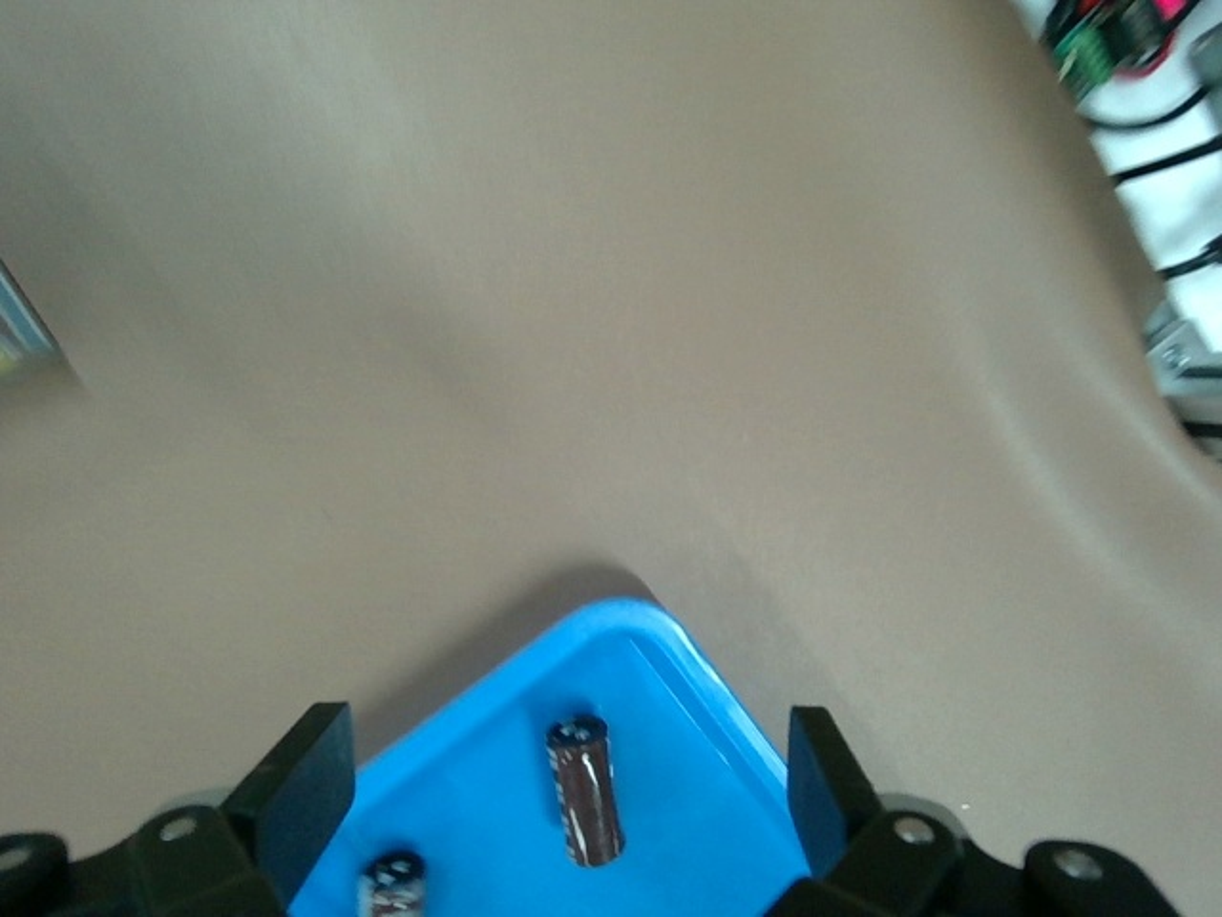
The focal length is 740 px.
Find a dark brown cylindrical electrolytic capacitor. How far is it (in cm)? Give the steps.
Pixel: (579, 749)
Edge pixels: (574, 718), (597, 866)
Size in the image = sqrt((597 - 574)**2 + (866 - 718)**2) = 150 px
Actual size ~ 6.5 cm
Depth = focal length * actual size / size in the image = 740 * 6.5 / 150 = 32.1 cm
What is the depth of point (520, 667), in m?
0.313
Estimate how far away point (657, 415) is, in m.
0.342
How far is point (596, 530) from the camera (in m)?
0.345
